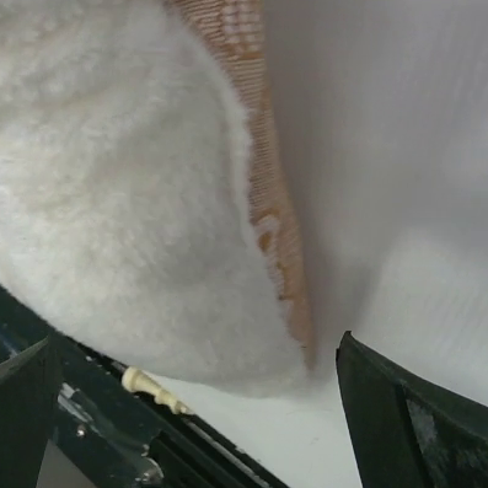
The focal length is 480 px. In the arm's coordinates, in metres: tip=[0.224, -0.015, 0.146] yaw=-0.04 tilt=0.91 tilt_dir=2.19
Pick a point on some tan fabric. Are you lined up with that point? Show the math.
Tan fabric: at (228, 21)
Going straight down, the gripper lands at: (368, 285)
Error right in the picture ≈ -0.008 m
Error up in the picture ≈ 0.103 m
Picture right, in the arm's axes = (cos(yaw), sin(yaw)) = (cos(-0.04), sin(-0.04)) = (0.999, -0.040)
Picture up, in the arm's axes = (-sin(yaw), cos(yaw)) = (0.040, 0.999)
Move = error right × picture right + error up × picture up = -0.008 × (0.999, -0.040) + 0.103 × (0.040, 0.999) = (-0.004, 0.103) m
Target = tip + move = (0.224, -0.015) + (-0.004, 0.103) = (0.220, 0.088) m
Length of the move = √((-0.004)² + 0.103²) = 0.103 m
Lined up (within 0.02 m)? 0.103 ≥ 0.02, so no
